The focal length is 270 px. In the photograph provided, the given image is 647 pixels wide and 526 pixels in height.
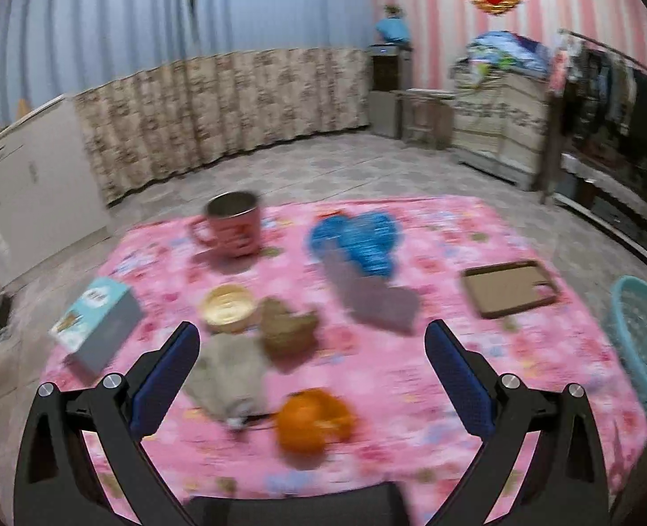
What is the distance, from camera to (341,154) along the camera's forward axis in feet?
7.068

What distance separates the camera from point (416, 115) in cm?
234.2

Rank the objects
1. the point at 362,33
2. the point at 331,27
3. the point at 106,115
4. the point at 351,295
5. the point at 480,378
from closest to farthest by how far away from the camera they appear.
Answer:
the point at 480,378 → the point at 351,295 → the point at 106,115 → the point at 331,27 → the point at 362,33

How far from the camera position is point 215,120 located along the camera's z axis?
1.887 metres

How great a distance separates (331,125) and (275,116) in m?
0.642

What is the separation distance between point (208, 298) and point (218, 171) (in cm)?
198.9

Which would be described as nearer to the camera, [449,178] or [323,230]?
[323,230]

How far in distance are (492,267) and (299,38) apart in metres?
2.610

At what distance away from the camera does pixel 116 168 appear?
155.0 centimetres

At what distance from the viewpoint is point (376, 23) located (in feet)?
6.884

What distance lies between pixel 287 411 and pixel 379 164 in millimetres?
2007

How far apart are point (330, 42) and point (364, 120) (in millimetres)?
988

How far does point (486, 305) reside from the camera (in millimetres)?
270

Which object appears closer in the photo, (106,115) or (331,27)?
(106,115)

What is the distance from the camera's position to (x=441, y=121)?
7.128 ft

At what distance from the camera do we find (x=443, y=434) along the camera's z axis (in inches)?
6.65

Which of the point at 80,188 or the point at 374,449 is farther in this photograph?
the point at 80,188

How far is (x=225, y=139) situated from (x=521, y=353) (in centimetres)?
240.6

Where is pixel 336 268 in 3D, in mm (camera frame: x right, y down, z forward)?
(14, 6, 290)

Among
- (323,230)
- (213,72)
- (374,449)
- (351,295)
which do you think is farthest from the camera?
(213,72)

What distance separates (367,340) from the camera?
25.3cm

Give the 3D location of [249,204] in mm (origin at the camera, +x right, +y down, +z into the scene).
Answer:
(-100, -79, 357)

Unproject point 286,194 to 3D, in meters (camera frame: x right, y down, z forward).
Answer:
(-0.219, -0.404, 1.581)
